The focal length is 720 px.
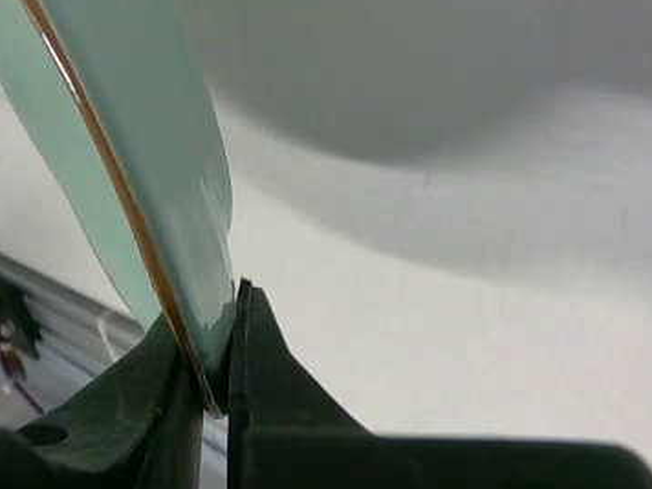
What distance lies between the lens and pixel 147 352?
0.334 ft

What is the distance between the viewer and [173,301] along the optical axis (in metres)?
0.11

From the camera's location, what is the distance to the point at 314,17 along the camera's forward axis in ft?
0.67

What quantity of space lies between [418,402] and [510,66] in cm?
14.7

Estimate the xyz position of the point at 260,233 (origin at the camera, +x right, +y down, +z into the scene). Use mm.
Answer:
(-26, -4, 282)

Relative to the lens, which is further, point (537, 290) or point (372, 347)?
point (372, 347)

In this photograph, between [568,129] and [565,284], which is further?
[565,284]

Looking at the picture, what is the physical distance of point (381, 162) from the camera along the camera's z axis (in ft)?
0.73

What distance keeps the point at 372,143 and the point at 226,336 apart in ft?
0.38

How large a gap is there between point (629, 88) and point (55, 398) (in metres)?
0.54

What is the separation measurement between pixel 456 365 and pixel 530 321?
41 millimetres

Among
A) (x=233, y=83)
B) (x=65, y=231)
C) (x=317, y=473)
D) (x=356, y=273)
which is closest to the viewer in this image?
(x=317, y=473)

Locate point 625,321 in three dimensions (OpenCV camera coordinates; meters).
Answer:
(0.080, 0.020, 0.203)

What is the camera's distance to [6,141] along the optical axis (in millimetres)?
381

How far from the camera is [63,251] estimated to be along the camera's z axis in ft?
1.37

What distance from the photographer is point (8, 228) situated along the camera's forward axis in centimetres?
45.5

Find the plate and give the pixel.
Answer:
(114, 86)

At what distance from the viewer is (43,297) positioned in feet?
1.56
